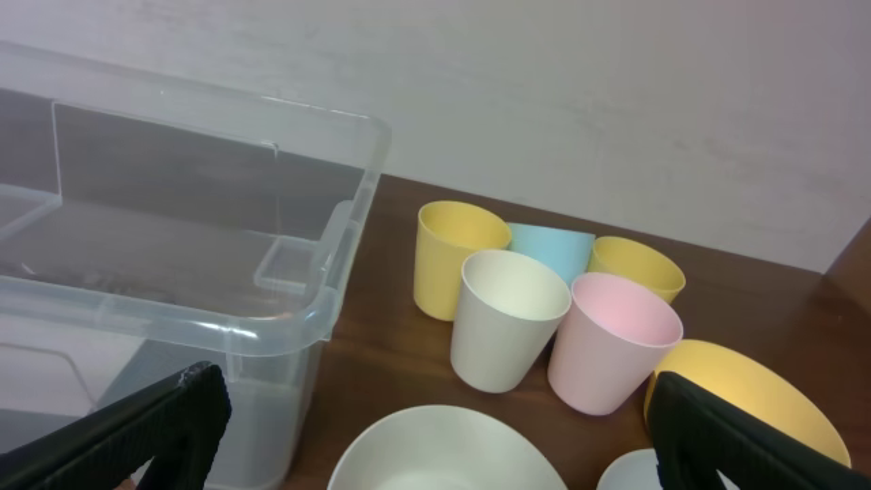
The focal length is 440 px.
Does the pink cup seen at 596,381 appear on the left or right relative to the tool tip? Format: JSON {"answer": "right"}
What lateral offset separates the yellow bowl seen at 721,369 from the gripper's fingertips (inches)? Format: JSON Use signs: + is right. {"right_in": 8.9}
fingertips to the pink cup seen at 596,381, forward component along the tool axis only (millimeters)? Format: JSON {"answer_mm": 161}
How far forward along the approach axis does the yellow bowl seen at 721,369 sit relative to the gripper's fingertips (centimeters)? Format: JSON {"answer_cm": 20.0}
